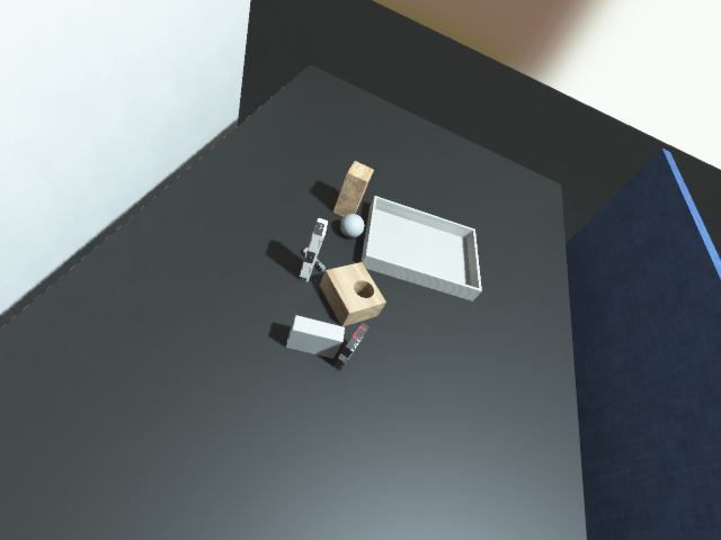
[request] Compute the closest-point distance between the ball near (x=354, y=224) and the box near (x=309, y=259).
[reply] roughly 9 cm
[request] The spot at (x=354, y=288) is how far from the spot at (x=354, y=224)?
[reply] roughly 12 cm
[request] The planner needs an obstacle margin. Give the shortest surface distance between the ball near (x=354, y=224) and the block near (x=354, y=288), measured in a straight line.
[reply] roughly 7 cm
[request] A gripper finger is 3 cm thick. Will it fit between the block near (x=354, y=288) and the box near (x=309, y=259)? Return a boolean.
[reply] false
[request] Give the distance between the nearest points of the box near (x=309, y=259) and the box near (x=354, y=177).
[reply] roughly 14 cm
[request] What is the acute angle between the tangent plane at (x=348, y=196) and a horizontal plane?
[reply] roughly 90 degrees
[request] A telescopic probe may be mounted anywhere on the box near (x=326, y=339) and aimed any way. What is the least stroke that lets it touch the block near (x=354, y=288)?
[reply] roughly 3 cm
